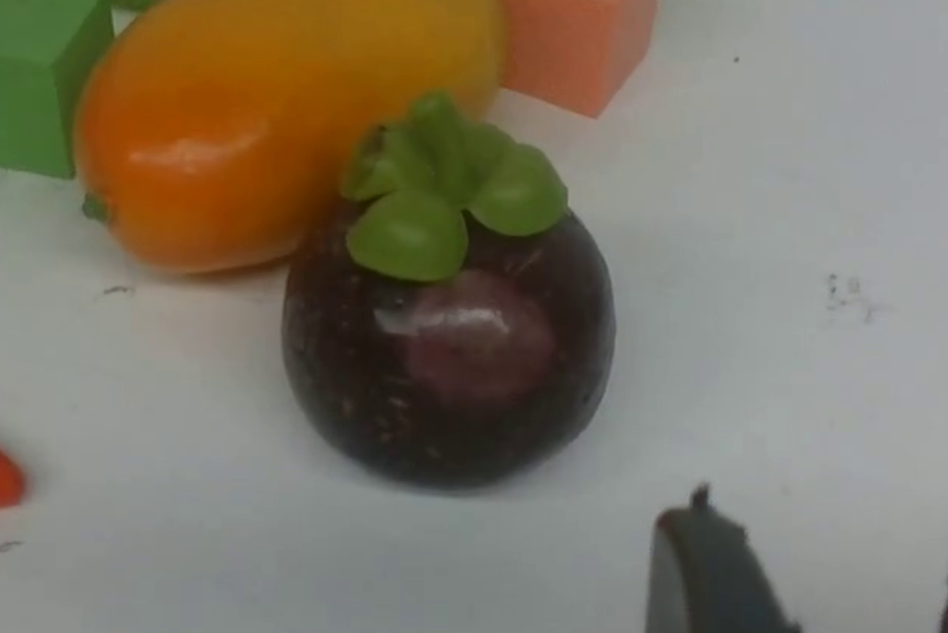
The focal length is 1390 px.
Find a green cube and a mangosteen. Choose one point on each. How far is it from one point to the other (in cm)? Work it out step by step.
Green cube: at (22, 36), depth ≈ 32.8 cm
Mangosteen: at (451, 314), depth ≈ 23.7 cm
Offset across the image ≈ 11.1 cm
Depth offset = 32.8 − 23.7 = 9.1 cm
Straight-line distance = √(offset across the image² + depth offset²) = √(11.1² + 9.1²) = 14.4 cm
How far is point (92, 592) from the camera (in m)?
0.26
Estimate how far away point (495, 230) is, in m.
0.24
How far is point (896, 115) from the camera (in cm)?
35.6
